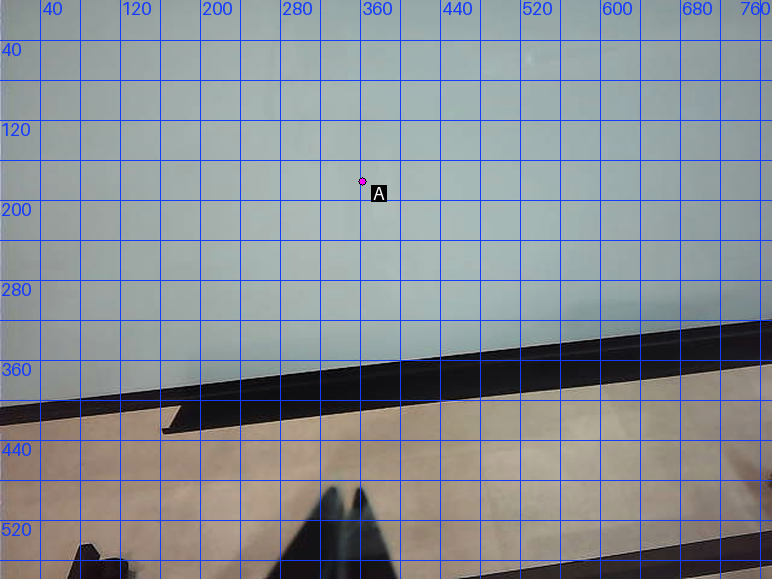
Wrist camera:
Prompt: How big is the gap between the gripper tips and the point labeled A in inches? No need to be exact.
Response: Approximately 10 inches

